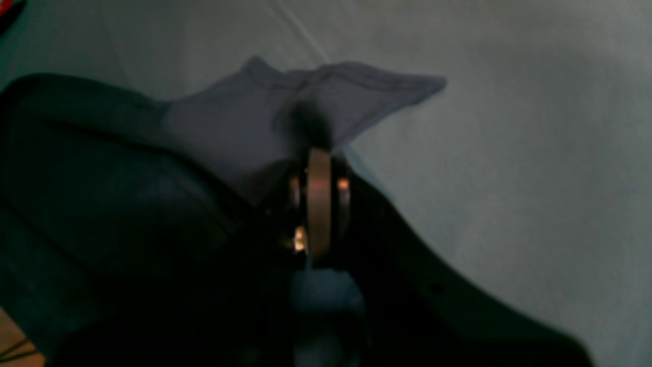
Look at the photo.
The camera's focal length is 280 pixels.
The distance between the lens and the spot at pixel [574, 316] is 15.9 centimetres.
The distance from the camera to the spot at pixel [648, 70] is 15.6 centimetres.
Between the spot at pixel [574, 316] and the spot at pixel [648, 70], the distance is 14.8 centimetres.
